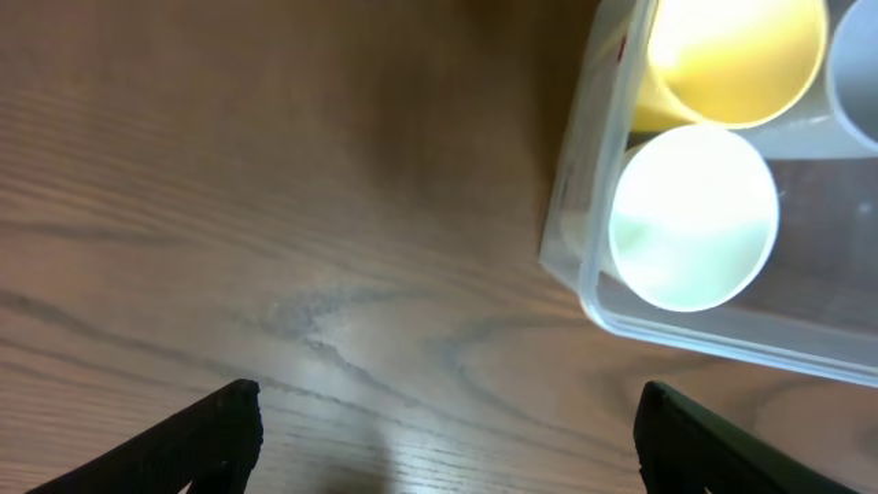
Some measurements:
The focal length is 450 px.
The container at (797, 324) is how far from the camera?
around 0.294m

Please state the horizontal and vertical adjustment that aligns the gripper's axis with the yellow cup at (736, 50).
0.145m to the right / 0.066m up

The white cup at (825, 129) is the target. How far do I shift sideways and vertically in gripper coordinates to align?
0.184m to the right / 0.032m up

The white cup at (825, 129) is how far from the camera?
around 0.212m

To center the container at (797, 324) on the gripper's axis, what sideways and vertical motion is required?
0.236m to the right / 0.101m down

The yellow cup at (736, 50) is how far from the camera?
around 0.219m

